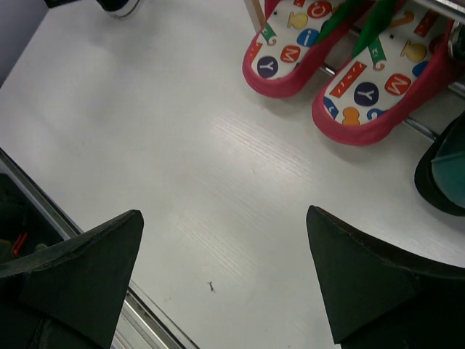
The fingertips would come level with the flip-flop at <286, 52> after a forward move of 22.9 cm.
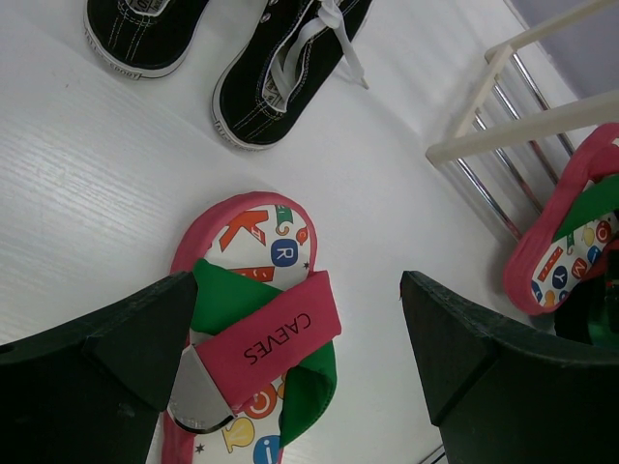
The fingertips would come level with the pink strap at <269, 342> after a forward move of 1.5 cm.
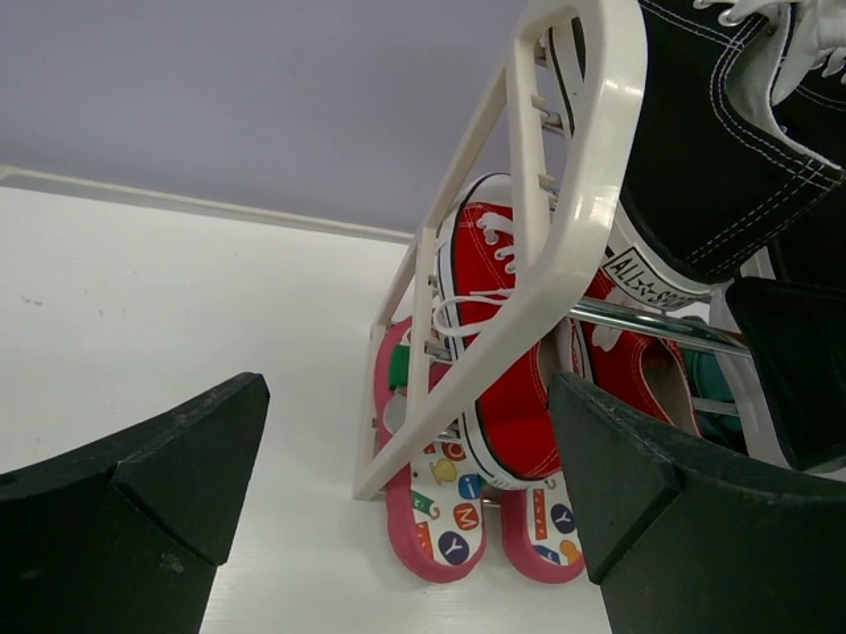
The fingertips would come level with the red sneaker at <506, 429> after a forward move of 6.0 cm.
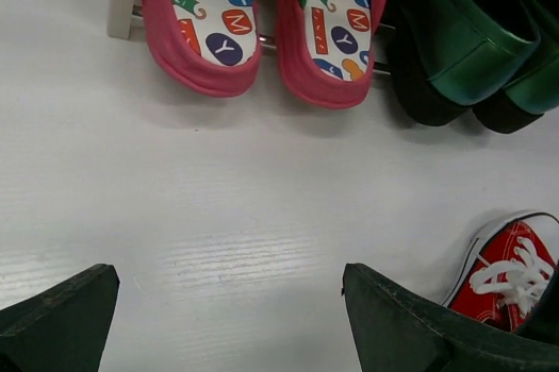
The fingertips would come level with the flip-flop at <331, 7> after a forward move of 27.2 cm.
